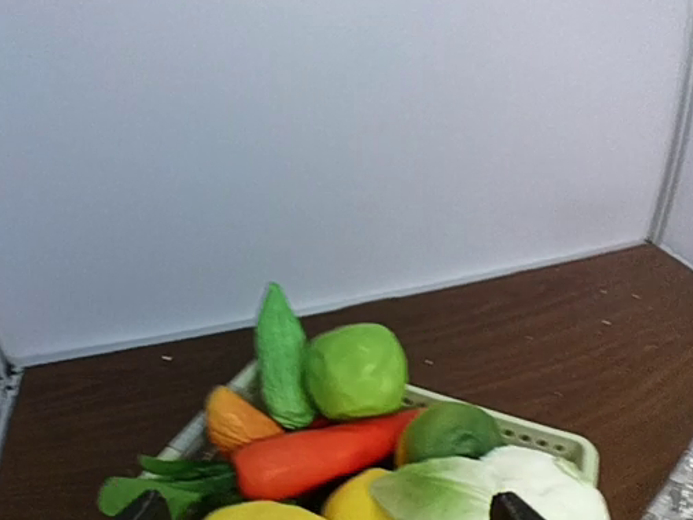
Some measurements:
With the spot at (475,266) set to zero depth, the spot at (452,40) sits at -17 cm.
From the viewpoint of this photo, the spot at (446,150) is 60 cm away.
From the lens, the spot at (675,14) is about 63 cm away.
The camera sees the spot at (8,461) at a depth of 35 cm.
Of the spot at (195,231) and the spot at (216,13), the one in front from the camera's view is the spot at (216,13).
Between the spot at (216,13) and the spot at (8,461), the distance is 52 cm.
